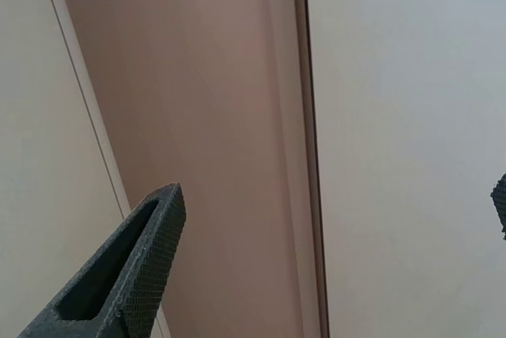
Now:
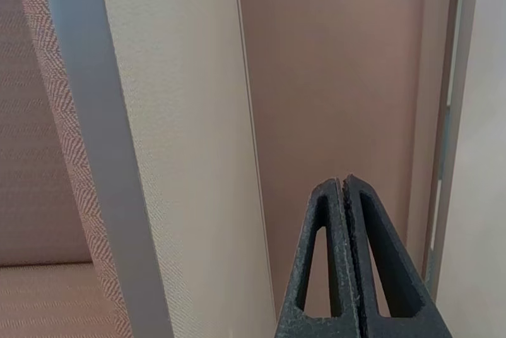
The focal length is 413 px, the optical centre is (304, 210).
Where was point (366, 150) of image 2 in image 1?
[245, 156]
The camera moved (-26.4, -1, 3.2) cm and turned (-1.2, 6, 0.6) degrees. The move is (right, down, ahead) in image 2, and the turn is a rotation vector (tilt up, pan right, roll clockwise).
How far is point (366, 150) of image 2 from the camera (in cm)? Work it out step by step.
Match in image 1: (245, 156)
Lens distortion: small
Corrected for the turn = (245, 156) rotated by (1.2, -6, -0.6) degrees = (199, 147)
Parallax in x = 199 - 366 = -167 px
Pixels from centre = 199 - 304 = -105 px
Depth = (focal length · move right - pixels from centre · move ahead) / parallax = (413 · (-26.4) - (-105) · 3.2) / (-167) = (-10903.2 - (-336)) / (-167) = -10567.2 / (-167) = 63.3 cm
